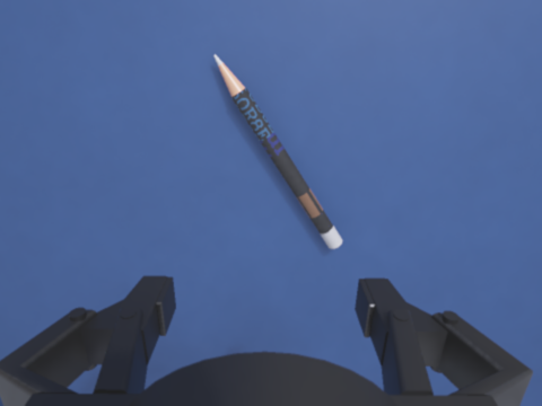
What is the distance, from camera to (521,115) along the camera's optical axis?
0.22 meters

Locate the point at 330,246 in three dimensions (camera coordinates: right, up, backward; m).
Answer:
(0.042, -0.031, -0.249)

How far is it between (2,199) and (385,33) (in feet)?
0.90

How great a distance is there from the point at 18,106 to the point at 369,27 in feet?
0.72

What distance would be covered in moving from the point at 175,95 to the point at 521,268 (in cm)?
28.2

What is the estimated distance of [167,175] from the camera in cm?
23.8

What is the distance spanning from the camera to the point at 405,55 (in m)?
0.21

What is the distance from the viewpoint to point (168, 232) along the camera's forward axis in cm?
25.6

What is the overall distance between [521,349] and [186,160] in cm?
31.8

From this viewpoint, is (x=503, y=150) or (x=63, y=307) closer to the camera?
(x=503, y=150)

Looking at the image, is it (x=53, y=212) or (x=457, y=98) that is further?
(x=53, y=212)

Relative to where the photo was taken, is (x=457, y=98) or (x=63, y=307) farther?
(x=63, y=307)

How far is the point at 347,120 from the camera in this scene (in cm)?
22.4

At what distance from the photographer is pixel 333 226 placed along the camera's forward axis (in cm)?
25.4

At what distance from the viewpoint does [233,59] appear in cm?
21.0

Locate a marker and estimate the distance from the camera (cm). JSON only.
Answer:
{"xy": [279, 157], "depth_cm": 22.2}

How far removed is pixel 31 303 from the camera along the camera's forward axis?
28.0 centimetres

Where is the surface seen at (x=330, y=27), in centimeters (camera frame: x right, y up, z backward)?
(3.4, 10.2, -20.4)
